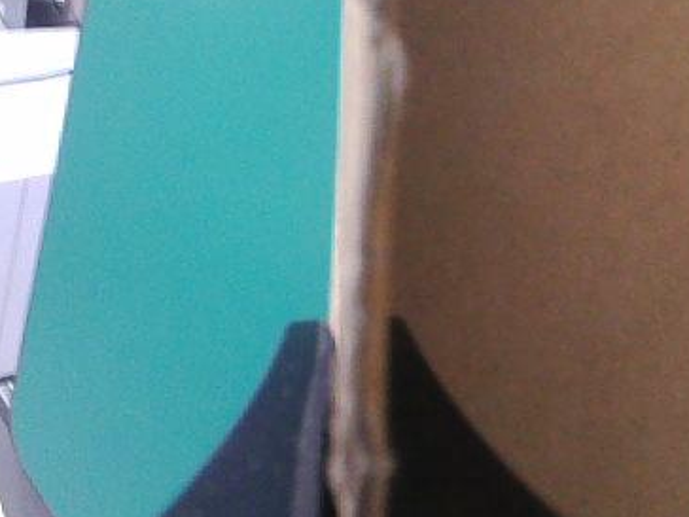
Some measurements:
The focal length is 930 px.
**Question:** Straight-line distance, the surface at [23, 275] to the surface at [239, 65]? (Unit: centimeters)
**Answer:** 116.8

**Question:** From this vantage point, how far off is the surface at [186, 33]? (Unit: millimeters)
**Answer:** 428

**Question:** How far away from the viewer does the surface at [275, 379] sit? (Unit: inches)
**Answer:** 4.0

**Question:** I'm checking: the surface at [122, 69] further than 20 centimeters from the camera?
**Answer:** Yes.

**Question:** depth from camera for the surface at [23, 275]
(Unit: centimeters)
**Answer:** 147.6

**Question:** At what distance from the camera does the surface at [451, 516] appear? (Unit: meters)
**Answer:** 0.077

